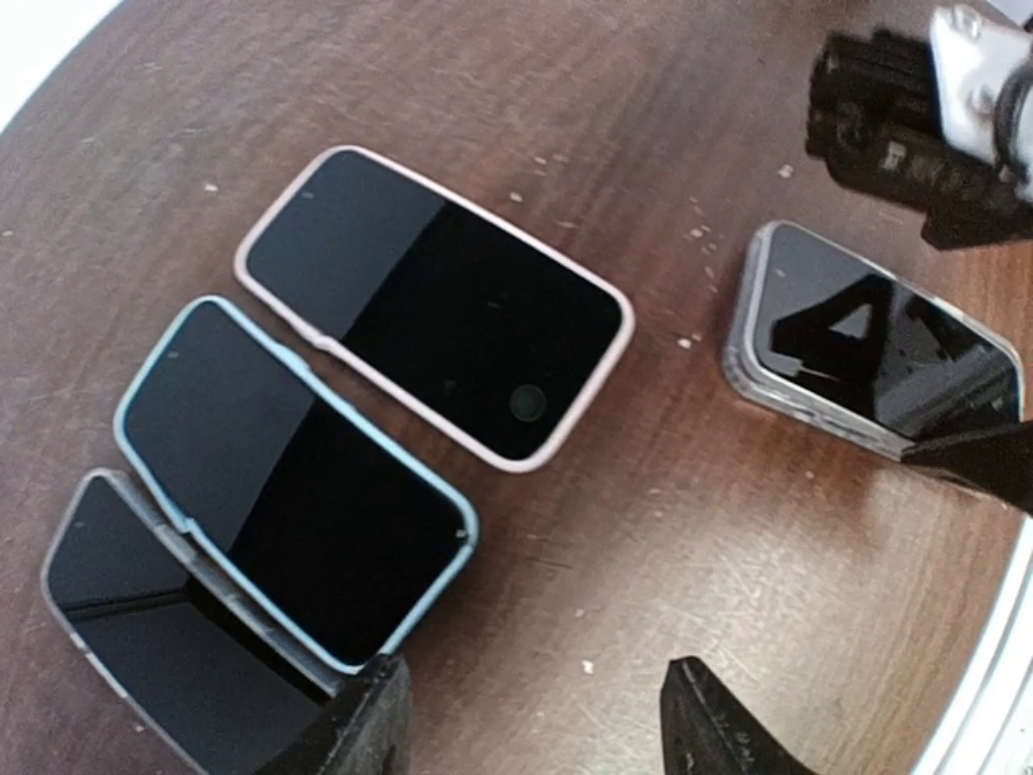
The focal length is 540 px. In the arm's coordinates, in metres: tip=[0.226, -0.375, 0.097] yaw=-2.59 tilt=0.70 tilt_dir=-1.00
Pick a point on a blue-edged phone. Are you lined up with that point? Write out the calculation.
Blue-edged phone: pixel (331, 525)
Going straight down, the gripper lands at: (541, 626)
Error right in the image ≈ -0.071 m
Error up in the image ≈ 0.033 m
Image right, in the arm's axes = (cos(yaw), sin(yaw)) = (cos(-2.59), sin(-2.59)) = (-0.852, -0.524)
Image up, in the arm's axes = (-sin(yaw), cos(yaw)) = (0.524, -0.852)
Move = error right * image right + error up * image up = -0.071 * (-0.852, -0.524) + 0.033 * (0.524, -0.852) = (0.078, 0.009) m
Goal = tip + move = (0.226, -0.375) + (0.078, 0.009) = (0.304, -0.366) m
Distance to move = sqrt(0.078^2 + 0.009^2) = 0.079 m
Lined up (within 0.02 m)? 0.079 >= 0.02, so no
